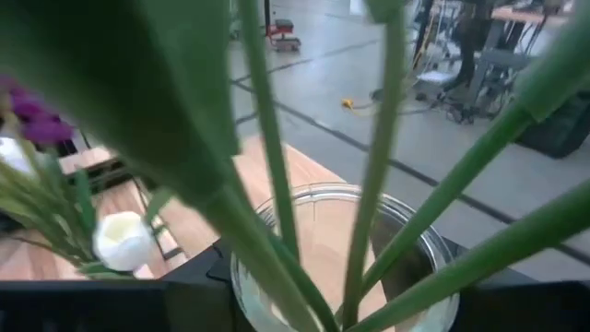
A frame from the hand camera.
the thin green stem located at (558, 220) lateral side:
right
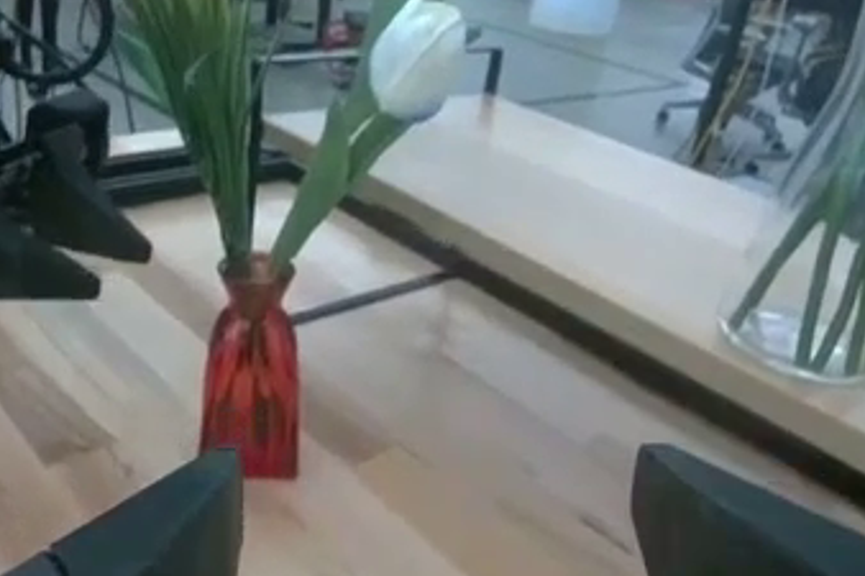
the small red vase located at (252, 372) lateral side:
left
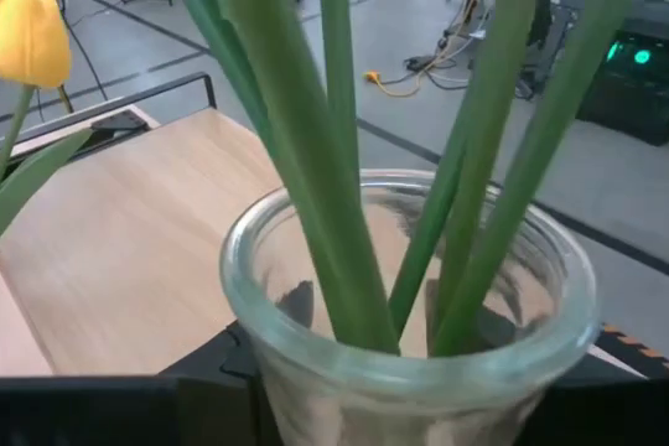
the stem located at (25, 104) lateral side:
left
